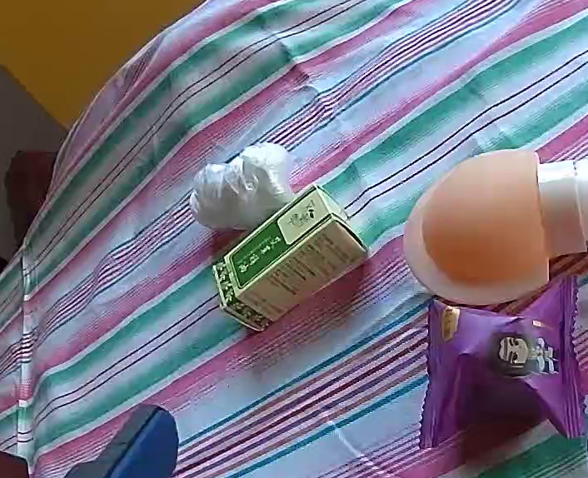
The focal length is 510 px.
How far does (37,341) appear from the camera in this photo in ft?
1.384

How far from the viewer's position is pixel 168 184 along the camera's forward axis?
38.5cm

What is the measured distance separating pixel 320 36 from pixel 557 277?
0.261m

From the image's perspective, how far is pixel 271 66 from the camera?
0.368 metres

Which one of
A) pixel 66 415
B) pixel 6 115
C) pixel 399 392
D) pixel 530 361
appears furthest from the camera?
pixel 6 115

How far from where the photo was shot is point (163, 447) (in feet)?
0.351

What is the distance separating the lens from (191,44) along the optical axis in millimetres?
391

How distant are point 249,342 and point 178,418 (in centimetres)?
6.1

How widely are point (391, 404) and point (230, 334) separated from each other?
10.9 cm

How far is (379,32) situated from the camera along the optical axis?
33.7 cm

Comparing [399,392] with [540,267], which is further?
[399,392]

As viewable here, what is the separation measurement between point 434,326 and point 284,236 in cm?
9.1

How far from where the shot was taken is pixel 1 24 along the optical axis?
31.12 inches

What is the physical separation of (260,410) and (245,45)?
0.887 feet

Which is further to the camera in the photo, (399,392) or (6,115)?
(6,115)

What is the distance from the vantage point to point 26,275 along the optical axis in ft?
1.585

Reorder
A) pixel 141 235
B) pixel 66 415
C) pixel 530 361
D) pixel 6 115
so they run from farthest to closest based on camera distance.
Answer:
pixel 6 115 → pixel 141 235 → pixel 66 415 → pixel 530 361

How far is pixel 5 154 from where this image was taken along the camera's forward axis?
93.3cm

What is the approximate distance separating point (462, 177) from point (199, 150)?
0.234m

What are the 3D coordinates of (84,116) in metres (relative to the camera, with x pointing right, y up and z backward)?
(-0.231, 0.132, -0.515)

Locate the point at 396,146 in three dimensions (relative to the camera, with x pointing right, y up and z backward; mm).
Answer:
(55, 50, -272)

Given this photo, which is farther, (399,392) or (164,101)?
(164,101)

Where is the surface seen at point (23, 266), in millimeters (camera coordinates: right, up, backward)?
(-289, -26, -490)
